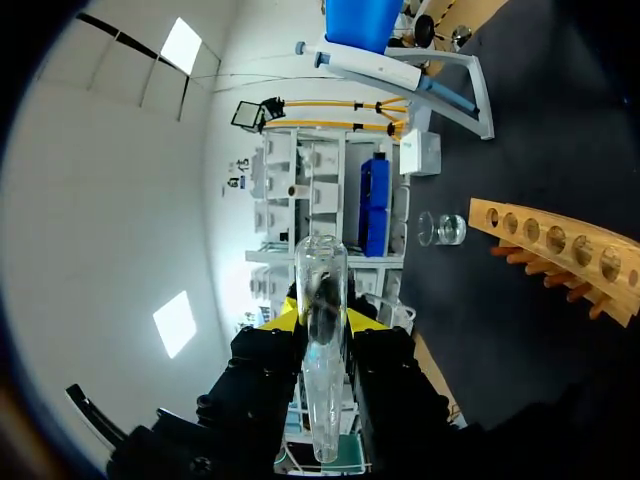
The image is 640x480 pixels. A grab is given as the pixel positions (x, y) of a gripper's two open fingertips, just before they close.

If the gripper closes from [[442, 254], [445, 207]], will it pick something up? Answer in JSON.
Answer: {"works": true}

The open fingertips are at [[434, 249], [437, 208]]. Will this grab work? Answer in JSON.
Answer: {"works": true}

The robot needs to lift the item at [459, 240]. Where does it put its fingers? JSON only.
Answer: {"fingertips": [[436, 250], [438, 207]]}

